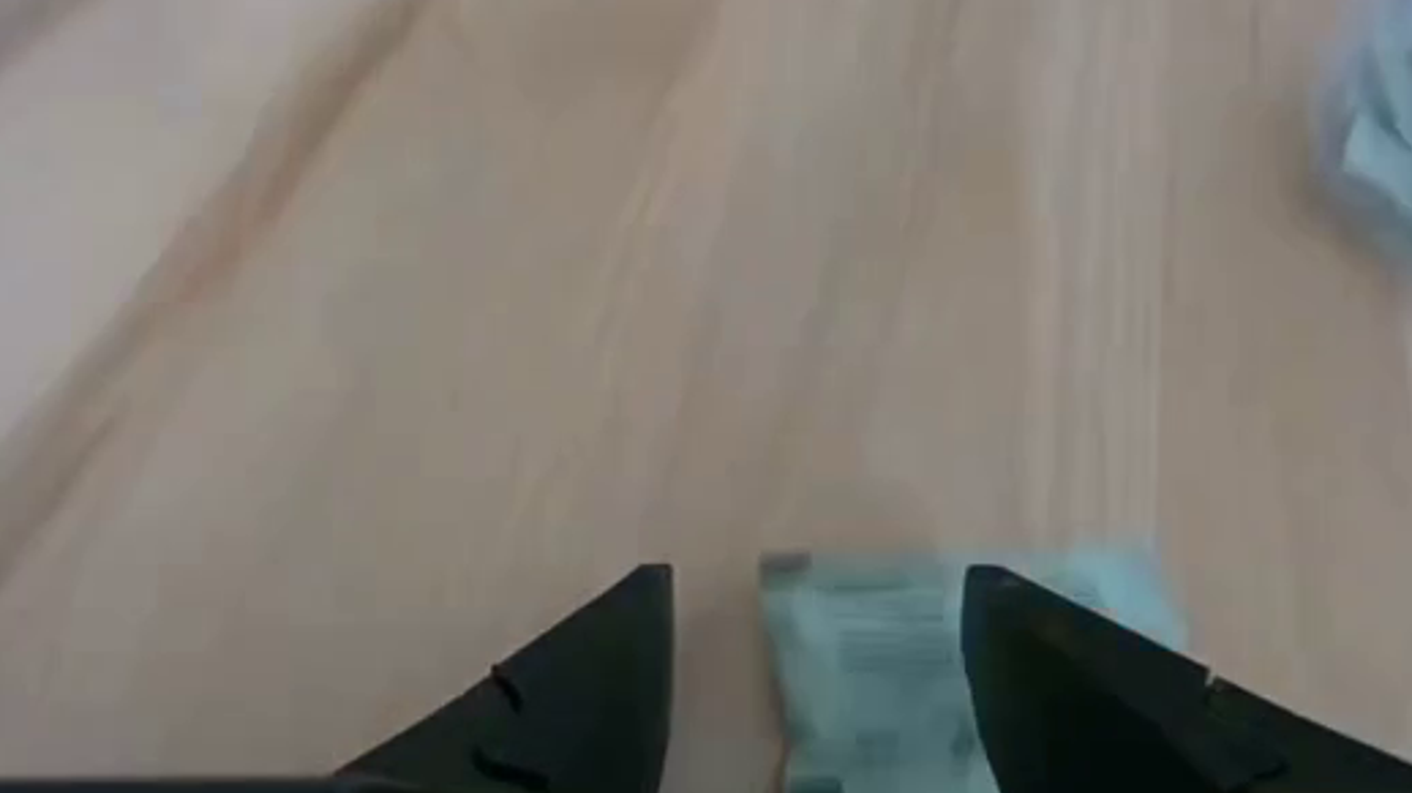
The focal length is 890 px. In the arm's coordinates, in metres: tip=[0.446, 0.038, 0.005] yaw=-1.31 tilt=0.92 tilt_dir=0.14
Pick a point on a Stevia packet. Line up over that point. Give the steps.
Stevia packet: pixel (903, 688)
Where the gripper would land: (798, 630)
Gap right in the image ≈ 0.014 m
Gap up in the image ≈ -0.007 m
Image right, in the arm's axes = (cos(yaw), sin(yaw)) = (cos(-1.31), sin(-1.31)) = (0.258, -0.966)
Image up, in the arm's axes = (-sin(yaw), cos(yaw)) = (0.966, 0.258)
Move = gap right * image right + gap up * image up = 0.014 * (0.258, -0.966) + (-0.007) * (0.966, 0.258) = (-0.003, -0.015) m
Target = tip + move = (0.446, 0.038) + (-0.003, -0.015) = (0.443, 0.023) m
Distance to move = sqrt((-0.003)^2 + (-0.015)^2) = 0.015 m
Lined up to begin with (within 0.02 m)? 0.015 < 0.02, so yes
